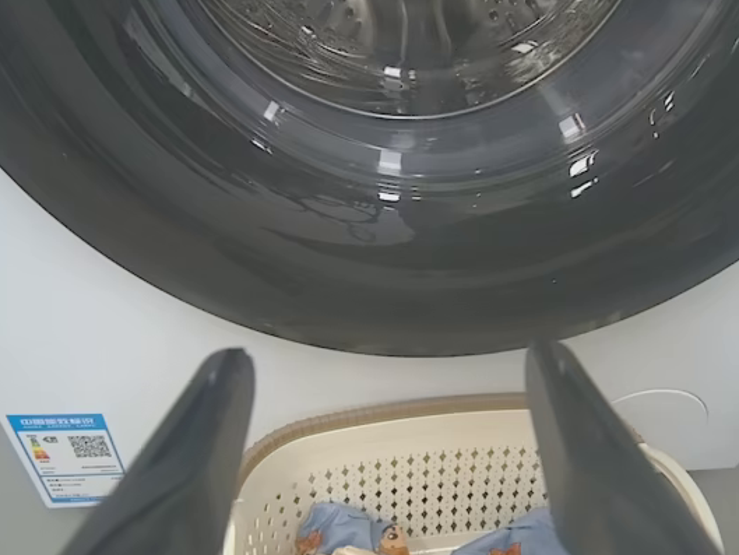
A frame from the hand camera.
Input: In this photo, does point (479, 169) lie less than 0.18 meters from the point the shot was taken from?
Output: No
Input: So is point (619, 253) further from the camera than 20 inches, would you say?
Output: No
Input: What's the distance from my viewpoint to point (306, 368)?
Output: Maybe 461 millimeters.
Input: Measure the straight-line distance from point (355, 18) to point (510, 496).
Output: Somewhere around 367 millimeters.
